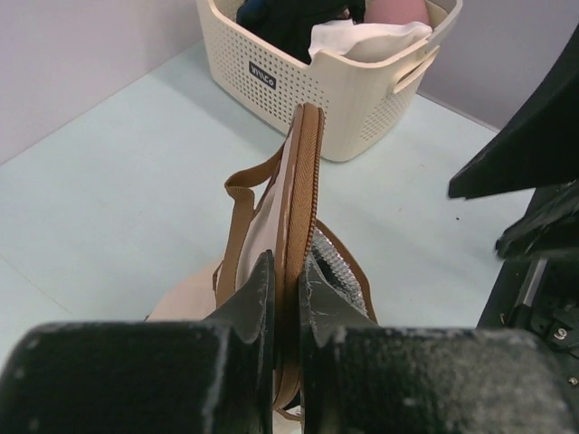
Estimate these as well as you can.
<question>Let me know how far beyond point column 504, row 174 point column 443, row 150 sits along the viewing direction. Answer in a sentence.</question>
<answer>Point column 443, row 150 is 40.9 centimetres farther back.</answer>
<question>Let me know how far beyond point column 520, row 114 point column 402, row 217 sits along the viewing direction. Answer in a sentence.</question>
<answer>Point column 402, row 217 is 34.0 centimetres farther back.</answer>
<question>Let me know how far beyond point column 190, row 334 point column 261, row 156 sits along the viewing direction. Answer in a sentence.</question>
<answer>Point column 261, row 156 is 54.3 centimetres farther back.</answer>
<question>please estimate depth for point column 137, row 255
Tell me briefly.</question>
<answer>47.8 centimetres.</answer>
